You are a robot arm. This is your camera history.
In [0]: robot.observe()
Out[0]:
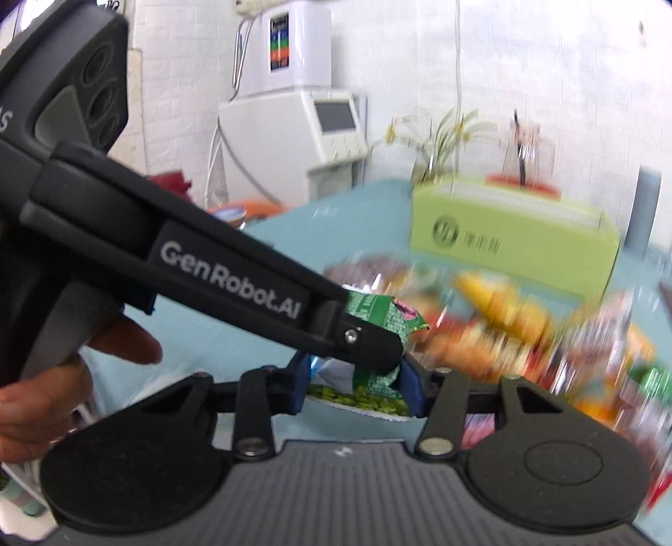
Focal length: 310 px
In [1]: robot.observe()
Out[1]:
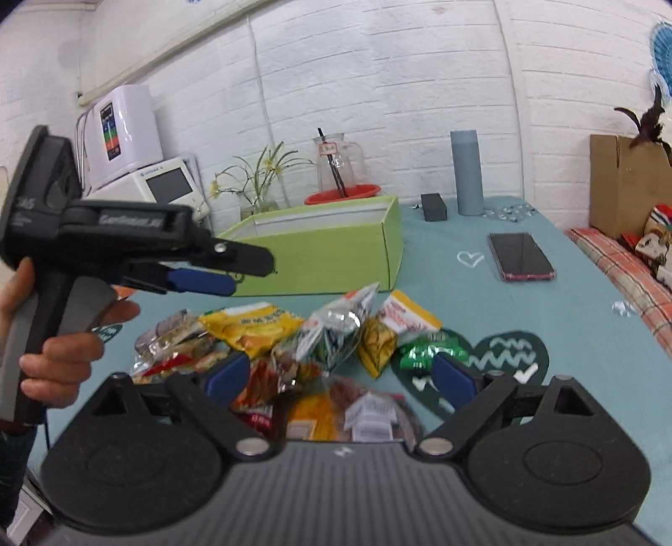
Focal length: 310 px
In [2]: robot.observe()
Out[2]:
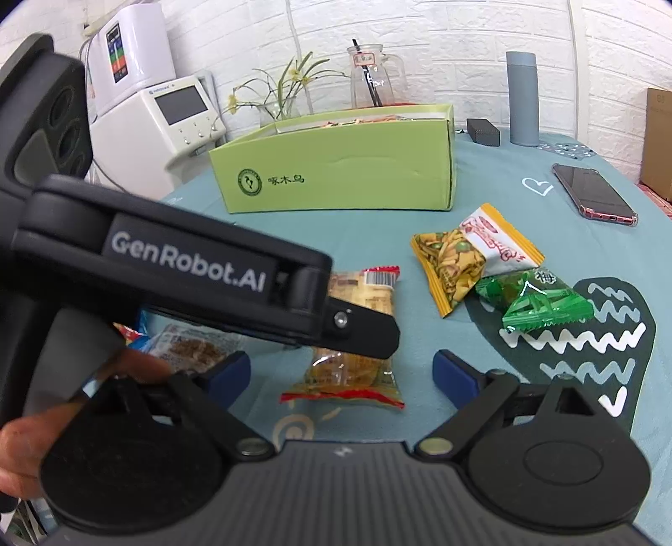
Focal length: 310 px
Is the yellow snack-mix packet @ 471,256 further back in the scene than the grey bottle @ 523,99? No.
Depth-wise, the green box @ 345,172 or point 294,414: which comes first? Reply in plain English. Point 294,414 is nearer the lens.
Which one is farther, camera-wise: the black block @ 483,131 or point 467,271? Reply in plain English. The black block @ 483,131 is further away.
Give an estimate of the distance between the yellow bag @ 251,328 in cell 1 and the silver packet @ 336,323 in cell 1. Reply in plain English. Looks like 96 millimeters.
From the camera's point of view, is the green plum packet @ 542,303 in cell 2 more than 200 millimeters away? No.
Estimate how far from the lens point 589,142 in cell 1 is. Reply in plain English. 584 millimeters from the camera.
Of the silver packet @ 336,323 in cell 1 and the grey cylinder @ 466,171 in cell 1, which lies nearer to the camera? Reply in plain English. the silver packet
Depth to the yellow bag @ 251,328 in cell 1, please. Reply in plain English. About 281 millimeters.
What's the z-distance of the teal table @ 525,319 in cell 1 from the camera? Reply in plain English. About 285 millimeters from the camera.
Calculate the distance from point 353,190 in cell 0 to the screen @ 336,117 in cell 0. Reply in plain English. Just about 241 millimeters.
